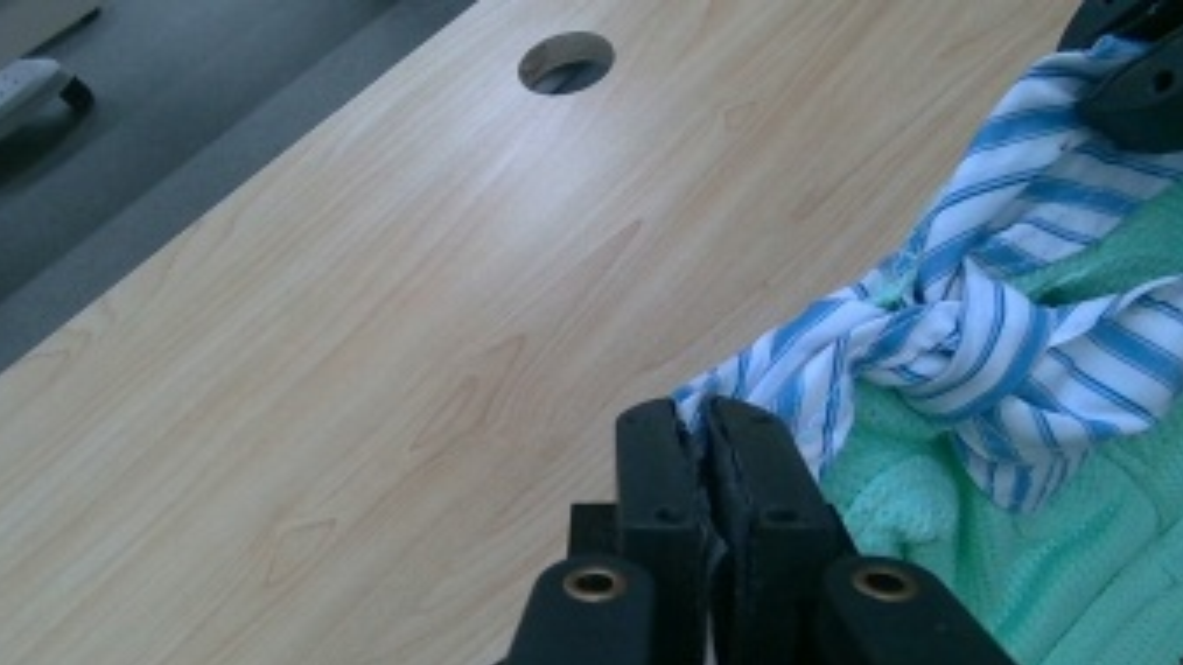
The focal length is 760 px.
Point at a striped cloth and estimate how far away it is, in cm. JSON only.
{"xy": [1041, 379], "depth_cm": 10.6}
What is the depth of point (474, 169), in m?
0.351
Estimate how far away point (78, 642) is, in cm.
26.4
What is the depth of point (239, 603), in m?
0.261
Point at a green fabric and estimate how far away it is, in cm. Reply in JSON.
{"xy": [1177, 572], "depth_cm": 20.3}
